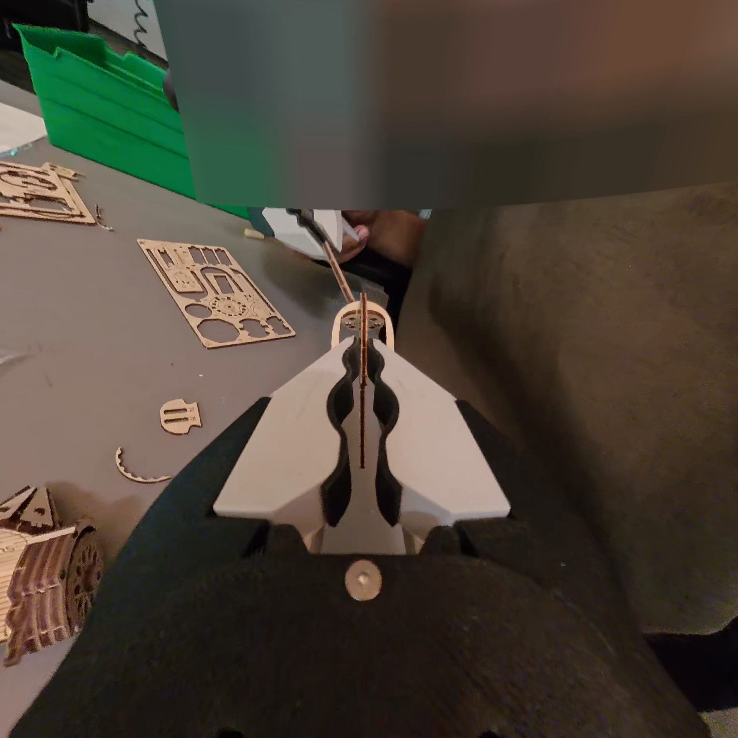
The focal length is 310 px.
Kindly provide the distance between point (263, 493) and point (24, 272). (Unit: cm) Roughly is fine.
My estimate is 30 cm.

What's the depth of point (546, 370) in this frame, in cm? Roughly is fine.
Roughly 21 cm from the viewpoint.

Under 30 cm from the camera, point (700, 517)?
yes

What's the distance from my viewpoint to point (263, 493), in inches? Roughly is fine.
Around 3 in.

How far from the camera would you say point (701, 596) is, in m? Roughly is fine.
Somewhere near 0.16 m.

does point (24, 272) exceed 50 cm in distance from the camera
no

